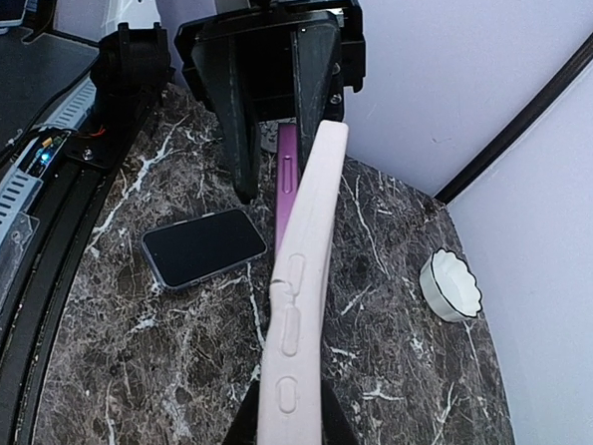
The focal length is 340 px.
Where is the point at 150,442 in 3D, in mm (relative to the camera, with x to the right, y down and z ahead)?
(-31, 48, 59)

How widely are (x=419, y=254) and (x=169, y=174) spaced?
0.46 meters

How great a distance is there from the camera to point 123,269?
1.050 feet

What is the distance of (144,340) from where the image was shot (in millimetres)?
290

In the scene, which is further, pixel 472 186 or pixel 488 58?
pixel 472 186

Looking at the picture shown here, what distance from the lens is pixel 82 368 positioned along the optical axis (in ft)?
0.79

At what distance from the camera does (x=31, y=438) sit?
180 mm

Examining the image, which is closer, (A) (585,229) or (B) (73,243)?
(B) (73,243)

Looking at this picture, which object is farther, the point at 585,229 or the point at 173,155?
the point at 585,229

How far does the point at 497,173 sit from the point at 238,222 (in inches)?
25.66

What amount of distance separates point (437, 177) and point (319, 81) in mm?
777

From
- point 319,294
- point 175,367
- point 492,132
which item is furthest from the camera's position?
point 492,132

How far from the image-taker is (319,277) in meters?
0.08

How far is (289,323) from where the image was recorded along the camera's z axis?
0.07 meters

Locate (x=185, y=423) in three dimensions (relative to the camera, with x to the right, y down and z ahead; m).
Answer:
(-0.028, 0.051, 0.073)

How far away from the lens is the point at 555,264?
534mm

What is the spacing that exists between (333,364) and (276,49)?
34.3 centimetres

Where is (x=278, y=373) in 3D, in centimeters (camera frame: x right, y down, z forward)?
(-0.3, 2.9, 6.1)

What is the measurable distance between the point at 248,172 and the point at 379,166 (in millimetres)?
697

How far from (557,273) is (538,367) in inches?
7.21

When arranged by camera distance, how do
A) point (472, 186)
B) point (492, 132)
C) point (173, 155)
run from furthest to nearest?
point (472, 186) → point (492, 132) → point (173, 155)

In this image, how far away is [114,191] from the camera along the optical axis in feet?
1.20

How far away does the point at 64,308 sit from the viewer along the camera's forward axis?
0.27 m
